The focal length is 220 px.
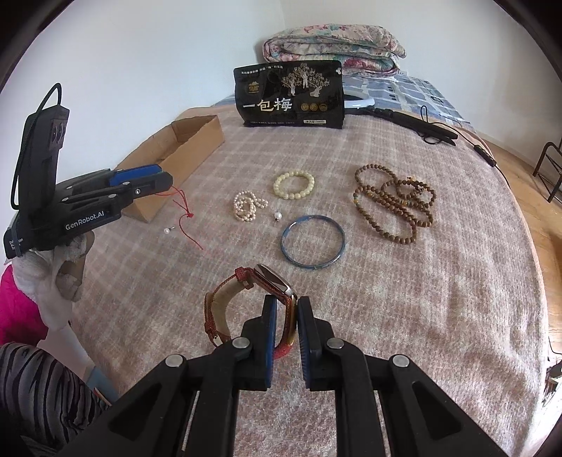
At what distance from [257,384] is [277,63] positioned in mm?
492

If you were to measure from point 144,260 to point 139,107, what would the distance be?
557 millimetres

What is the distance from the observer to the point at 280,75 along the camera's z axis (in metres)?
0.346

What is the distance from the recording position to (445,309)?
162 mm

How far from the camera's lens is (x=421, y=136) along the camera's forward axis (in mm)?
355

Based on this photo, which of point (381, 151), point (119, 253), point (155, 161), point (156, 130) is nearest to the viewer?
point (119, 253)

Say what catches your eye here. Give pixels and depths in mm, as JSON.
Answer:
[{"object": "blanket", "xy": [439, 299], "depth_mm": 169}]

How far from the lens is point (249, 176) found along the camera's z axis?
0.320 metres

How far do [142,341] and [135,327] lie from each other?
0.023 meters

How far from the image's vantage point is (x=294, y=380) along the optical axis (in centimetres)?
15.3

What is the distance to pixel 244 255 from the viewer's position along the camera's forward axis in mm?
234

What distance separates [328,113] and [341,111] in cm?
2.8

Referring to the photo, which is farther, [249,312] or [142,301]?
[142,301]

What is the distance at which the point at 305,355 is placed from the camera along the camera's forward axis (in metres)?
0.077

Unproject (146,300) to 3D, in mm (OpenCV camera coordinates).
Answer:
(-165, 68, 217)

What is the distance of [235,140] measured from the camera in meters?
0.415

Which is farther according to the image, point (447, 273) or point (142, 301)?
point (142, 301)

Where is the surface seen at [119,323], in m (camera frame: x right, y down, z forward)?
(-0.207, 0.100, 0.201)
